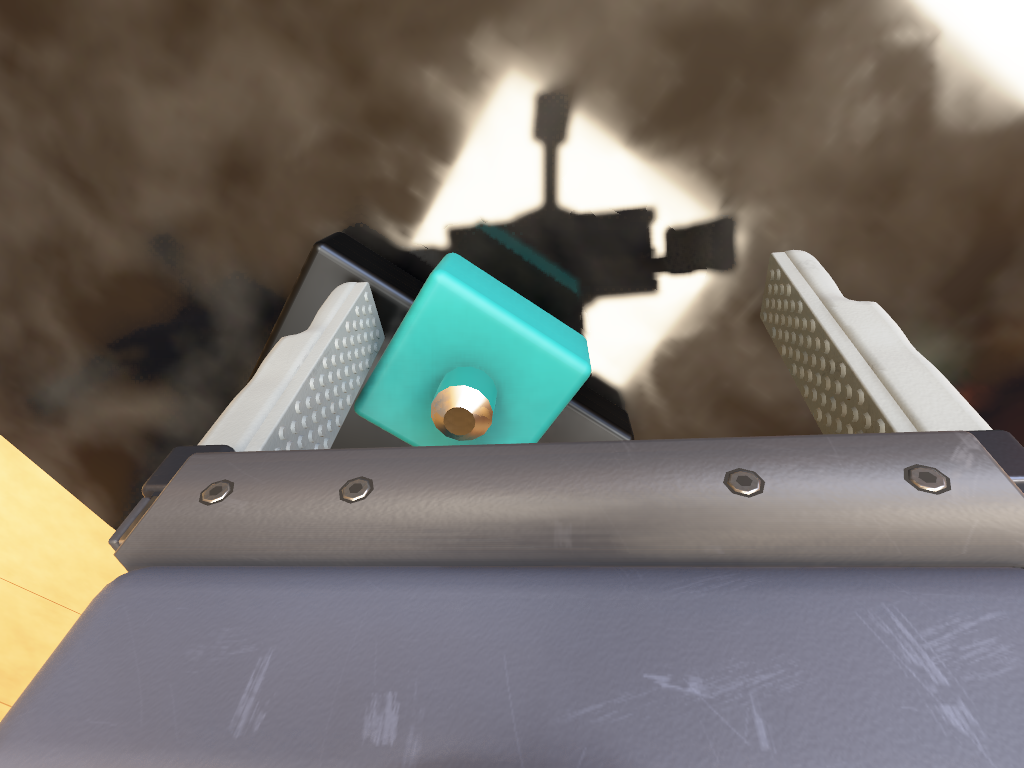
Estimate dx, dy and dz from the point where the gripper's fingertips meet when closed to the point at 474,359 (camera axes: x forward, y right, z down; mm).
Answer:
(-13, -24, 18)

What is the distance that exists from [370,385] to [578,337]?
2.40 inches

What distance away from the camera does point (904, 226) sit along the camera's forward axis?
172 millimetres

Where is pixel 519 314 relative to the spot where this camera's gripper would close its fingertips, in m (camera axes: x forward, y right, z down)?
(-0.014, -0.012, 0.006)

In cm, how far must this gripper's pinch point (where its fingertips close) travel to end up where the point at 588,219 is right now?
3.3

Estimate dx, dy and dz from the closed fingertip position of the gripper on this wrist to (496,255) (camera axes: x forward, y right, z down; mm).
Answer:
(23, -20, -18)

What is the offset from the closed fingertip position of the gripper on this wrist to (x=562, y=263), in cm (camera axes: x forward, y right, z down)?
(2.2, 0.2, -1.5)

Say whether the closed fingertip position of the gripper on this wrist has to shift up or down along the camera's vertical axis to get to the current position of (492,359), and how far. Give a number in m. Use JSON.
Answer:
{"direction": "down", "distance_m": 0.018}

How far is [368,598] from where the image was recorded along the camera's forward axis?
0.201 feet

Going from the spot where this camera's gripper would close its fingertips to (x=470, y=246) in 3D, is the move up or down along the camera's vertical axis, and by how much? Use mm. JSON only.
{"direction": "up", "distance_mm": 20}

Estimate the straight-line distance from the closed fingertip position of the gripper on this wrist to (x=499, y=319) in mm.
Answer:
27

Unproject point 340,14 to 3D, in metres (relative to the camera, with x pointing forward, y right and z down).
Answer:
(0.158, -0.049, -0.105)

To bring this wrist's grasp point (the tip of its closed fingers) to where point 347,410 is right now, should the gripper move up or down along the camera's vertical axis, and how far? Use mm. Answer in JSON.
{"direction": "down", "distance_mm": 32}

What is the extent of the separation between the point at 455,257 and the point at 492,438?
0.052 metres

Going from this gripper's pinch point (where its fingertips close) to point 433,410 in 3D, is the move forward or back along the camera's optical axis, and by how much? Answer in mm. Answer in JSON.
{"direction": "back", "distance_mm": 21}

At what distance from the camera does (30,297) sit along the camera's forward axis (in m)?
0.201

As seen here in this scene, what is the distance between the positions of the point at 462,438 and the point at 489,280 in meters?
0.046

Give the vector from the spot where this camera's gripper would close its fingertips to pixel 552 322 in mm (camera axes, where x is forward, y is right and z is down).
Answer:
(-2, -3, 7)

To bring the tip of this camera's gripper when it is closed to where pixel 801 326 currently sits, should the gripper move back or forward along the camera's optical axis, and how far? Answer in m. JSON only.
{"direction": "back", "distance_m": 0.035}

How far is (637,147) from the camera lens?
16.8 cm
